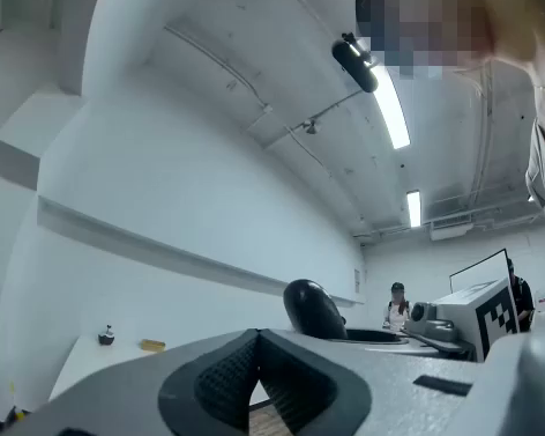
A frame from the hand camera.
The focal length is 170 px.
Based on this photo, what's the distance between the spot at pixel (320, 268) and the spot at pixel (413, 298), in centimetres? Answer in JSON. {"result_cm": 327.0}
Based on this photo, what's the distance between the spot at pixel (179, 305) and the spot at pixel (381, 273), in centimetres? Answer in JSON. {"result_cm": 536.5}
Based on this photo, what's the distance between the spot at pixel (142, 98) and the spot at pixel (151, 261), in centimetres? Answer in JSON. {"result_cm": 156.6}
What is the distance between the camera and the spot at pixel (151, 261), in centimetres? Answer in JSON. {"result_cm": 115.3}
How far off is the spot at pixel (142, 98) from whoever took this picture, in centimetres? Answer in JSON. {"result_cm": 129.7}
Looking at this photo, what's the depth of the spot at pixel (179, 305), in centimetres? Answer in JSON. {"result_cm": 119.7}
